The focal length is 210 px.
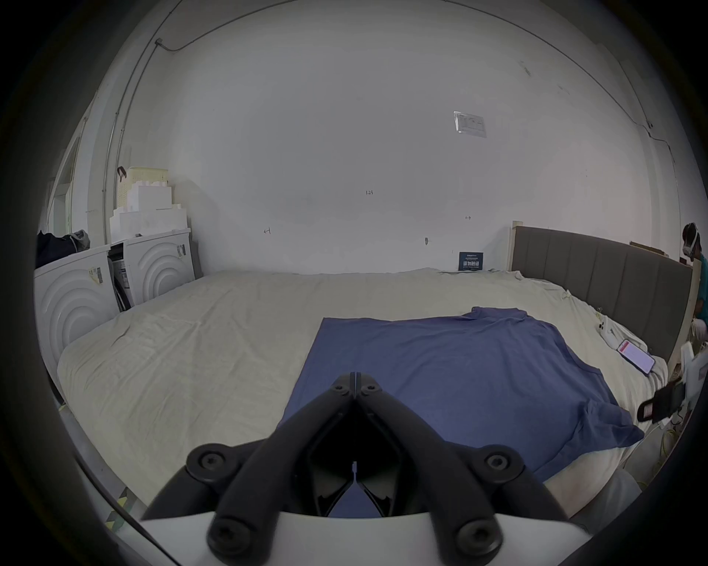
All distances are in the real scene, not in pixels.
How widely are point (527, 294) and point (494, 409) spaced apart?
2.197 ft

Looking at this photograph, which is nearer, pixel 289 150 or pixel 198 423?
pixel 198 423

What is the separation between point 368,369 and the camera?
0.39 m

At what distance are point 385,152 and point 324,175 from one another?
38.4 centimetres

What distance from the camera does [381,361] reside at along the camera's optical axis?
1.371 ft

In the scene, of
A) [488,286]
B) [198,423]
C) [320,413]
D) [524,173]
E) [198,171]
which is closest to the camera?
[320,413]

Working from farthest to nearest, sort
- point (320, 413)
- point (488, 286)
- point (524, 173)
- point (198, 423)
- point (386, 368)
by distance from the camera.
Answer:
point (524, 173)
point (488, 286)
point (386, 368)
point (198, 423)
point (320, 413)

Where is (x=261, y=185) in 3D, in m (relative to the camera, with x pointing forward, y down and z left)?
(1.144, -0.618, 0.587)

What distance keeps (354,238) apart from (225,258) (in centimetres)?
92.3

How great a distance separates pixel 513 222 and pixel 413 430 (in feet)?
4.89

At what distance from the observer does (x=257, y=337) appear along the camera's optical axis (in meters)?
0.50

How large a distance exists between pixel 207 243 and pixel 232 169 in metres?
0.56

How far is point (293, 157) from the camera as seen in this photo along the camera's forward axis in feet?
3.56

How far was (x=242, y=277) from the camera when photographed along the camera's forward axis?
3.595 ft

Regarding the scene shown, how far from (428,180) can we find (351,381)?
1258 millimetres

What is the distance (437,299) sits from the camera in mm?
729

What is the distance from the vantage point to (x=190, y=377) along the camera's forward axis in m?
0.33

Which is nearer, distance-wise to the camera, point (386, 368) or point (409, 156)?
point (386, 368)

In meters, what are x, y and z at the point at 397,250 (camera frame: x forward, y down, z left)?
(1.213, -0.195, -0.255)

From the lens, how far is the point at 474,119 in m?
0.92

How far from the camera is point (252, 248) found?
126.1 cm

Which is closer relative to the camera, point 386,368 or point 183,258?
point 386,368

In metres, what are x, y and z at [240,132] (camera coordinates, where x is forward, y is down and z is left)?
(1.029, -1.022, 0.771)
